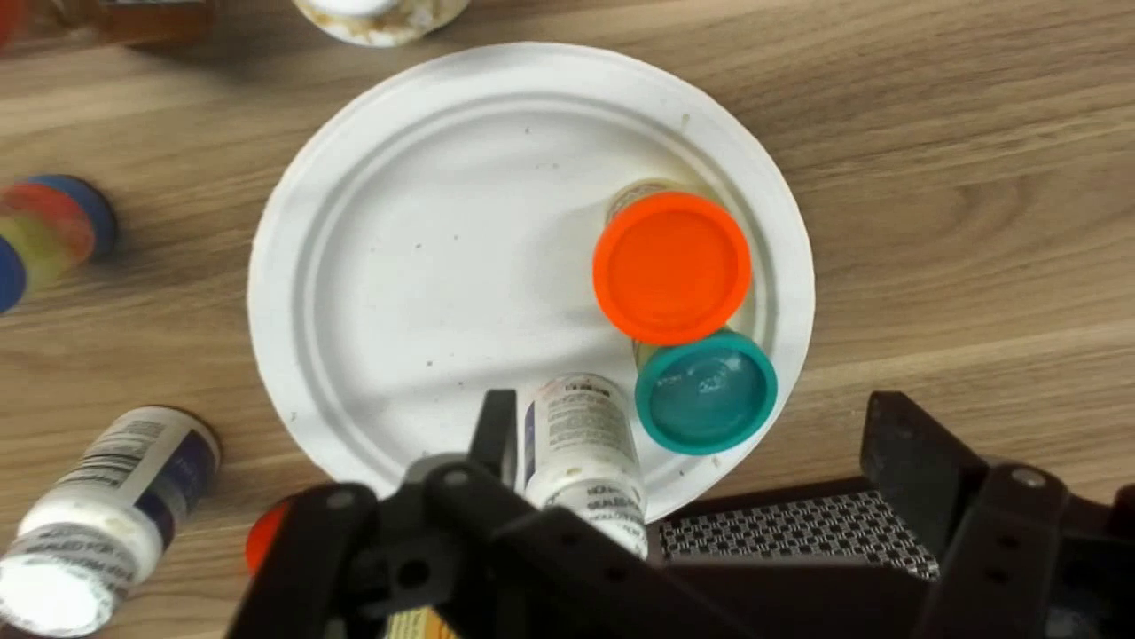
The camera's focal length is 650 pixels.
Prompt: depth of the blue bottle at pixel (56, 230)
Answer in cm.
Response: ~21.3 cm

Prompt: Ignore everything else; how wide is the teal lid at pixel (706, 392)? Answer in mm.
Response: ~50 mm

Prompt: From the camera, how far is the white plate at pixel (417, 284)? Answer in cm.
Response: ~26.0 cm

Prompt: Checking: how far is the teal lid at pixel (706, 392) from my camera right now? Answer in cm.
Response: ~23.7 cm

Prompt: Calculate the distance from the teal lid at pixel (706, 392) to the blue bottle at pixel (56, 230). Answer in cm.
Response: ~22.6 cm

